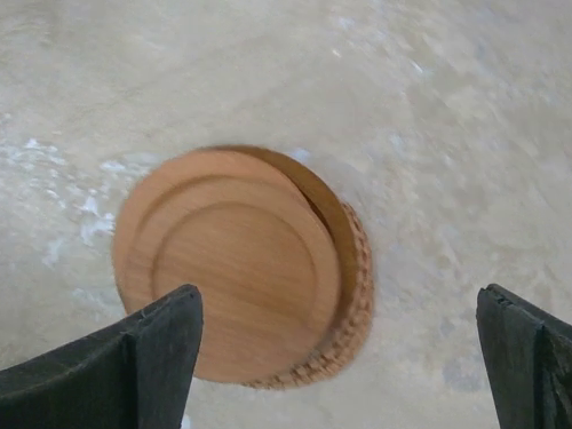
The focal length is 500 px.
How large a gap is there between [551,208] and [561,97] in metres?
0.057

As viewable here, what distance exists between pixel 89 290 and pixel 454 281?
0.186 metres

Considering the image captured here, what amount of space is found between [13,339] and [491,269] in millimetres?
246

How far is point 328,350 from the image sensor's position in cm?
23.3

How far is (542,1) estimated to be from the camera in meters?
0.241

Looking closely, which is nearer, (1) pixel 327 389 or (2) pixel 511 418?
(2) pixel 511 418

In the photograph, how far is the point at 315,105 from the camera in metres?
0.248

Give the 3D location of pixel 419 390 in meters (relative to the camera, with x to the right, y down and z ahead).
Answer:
(0.072, 0.095, 0.256)

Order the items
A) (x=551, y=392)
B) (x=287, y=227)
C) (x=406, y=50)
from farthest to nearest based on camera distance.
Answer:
1. (x=406, y=50)
2. (x=287, y=227)
3. (x=551, y=392)

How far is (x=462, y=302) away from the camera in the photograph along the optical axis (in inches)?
9.92

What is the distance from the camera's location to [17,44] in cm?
25.1

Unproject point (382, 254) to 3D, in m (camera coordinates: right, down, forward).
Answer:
(0.050, 0.021, 0.252)

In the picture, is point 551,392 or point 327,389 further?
point 327,389

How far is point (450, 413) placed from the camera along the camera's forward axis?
25.6 centimetres

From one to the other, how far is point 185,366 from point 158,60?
0.543ft

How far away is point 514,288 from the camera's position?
25.1 centimetres

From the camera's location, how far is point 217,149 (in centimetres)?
24.8

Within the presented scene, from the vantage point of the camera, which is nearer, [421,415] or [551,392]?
[551,392]

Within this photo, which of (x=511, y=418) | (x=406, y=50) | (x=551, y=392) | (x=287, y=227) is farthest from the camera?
(x=406, y=50)

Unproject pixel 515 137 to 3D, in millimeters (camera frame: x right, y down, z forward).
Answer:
(118, -40, 245)

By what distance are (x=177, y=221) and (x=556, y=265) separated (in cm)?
19.3

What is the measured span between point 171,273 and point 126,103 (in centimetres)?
9.0

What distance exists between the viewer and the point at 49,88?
252 mm
